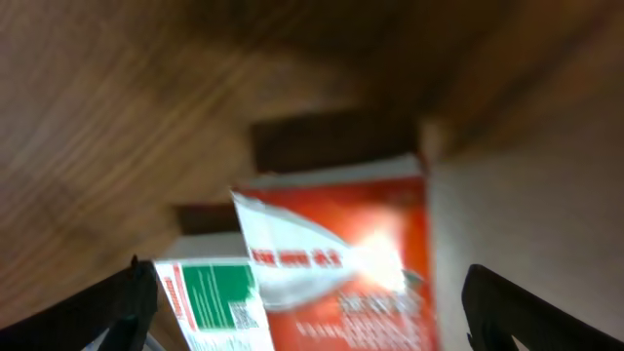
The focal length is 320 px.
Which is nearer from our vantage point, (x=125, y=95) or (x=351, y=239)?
(x=351, y=239)

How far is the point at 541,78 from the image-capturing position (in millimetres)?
108

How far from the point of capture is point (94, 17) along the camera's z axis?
5.14 inches

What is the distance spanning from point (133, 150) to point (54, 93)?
0.045m

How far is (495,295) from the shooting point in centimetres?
8.0

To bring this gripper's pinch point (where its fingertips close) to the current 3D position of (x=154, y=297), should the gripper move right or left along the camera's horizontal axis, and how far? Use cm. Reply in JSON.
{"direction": "left", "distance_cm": 4.7}

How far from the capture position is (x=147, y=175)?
154mm

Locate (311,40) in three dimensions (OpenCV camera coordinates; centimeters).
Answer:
(0.1, -5.0, 11.8)

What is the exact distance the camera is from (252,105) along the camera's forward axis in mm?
131

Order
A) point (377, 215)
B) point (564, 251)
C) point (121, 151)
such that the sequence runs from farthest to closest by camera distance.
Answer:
point (121, 151) > point (564, 251) > point (377, 215)

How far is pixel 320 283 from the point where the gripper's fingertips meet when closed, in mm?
22

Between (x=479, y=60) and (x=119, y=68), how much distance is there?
0.145 meters

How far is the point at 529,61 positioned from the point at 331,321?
117 millimetres

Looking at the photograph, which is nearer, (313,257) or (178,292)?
(313,257)

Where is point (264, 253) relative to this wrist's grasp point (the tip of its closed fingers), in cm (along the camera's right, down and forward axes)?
(-1.6, -0.6, 2.2)

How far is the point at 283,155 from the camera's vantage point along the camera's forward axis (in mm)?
136

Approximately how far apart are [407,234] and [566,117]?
2.82 inches

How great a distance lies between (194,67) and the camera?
13.0cm

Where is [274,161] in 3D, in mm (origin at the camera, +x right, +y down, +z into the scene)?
(-15, -6, 138)

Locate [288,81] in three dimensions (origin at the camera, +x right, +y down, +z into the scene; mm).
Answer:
(-8, -37, 125)

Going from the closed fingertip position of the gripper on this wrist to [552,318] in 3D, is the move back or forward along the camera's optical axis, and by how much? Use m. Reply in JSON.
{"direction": "back", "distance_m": 0.031}

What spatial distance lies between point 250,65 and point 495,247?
12.7 centimetres

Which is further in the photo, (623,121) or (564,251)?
(564,251)

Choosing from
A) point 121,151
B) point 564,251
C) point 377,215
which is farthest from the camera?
point 121,151

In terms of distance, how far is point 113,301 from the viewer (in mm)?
75

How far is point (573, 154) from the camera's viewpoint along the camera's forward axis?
0.378 ft

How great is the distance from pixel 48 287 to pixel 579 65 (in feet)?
0.963
